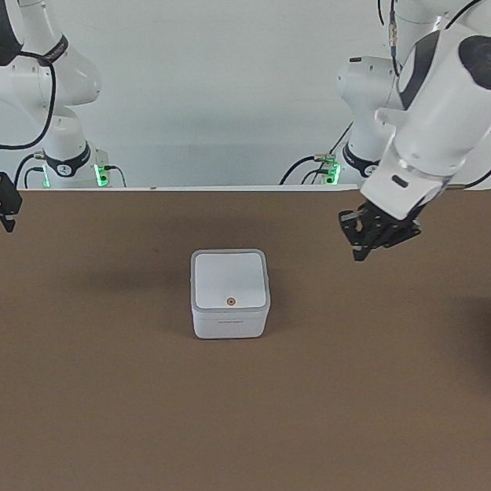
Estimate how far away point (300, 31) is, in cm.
155.0
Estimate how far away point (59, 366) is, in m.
0.949
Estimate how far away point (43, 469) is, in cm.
83.7
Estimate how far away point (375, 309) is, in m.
1.043
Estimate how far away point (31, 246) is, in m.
1.124
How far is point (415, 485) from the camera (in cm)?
83.1
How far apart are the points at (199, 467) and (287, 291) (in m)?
0.421
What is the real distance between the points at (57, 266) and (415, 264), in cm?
81.9
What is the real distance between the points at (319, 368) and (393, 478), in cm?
23.4
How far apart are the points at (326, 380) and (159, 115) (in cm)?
124.1
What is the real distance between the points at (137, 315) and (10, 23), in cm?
60.2
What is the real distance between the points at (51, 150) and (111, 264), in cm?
38.5
